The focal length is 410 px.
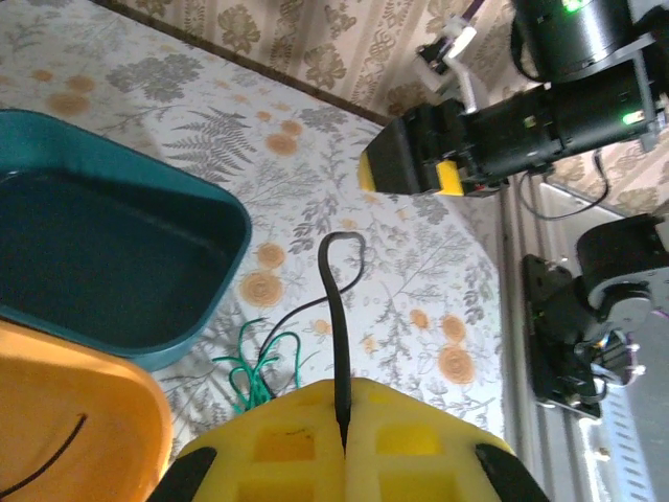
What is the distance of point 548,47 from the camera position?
241 millimetres

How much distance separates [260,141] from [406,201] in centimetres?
19.8

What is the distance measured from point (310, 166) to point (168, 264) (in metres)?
0.220

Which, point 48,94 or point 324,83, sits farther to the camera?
point 324,83

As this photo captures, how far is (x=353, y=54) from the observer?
60.2cm

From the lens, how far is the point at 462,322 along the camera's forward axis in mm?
431

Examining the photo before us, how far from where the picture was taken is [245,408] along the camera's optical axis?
0.312 m

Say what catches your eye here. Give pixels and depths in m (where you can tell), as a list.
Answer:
- orange bin (74, 418): 0.270 m
- green cable (254, 370)
- teal bin (199, 208): 0.364 m

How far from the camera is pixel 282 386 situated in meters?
0.331

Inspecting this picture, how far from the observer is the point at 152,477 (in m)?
0.226

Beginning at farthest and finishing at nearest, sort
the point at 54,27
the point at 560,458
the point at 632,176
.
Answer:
the point at 632,176
the point at 54,27
the point at 560,458

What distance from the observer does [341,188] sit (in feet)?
1.637

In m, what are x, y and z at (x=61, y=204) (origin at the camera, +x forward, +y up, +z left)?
(0.362, 0.042, 0.248)

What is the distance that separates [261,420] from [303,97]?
1.906ft

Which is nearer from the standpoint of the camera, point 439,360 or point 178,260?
point 178,260

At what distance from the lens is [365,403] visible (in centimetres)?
7.9

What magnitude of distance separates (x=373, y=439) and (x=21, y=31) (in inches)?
25.38

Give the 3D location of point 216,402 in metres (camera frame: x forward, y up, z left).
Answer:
(0.308, -0.114, 0.092)
